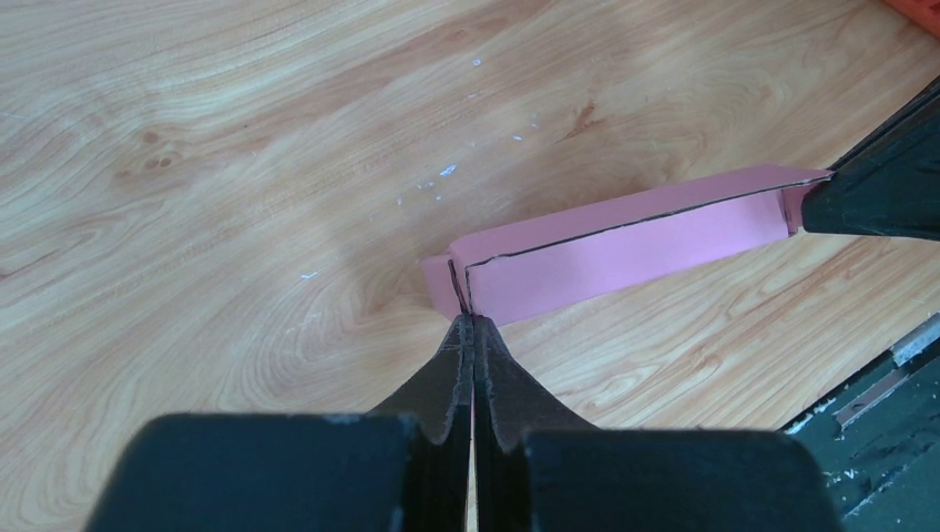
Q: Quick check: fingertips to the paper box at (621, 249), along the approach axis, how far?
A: 19mm
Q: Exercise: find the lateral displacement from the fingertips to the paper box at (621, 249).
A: right: 46mm
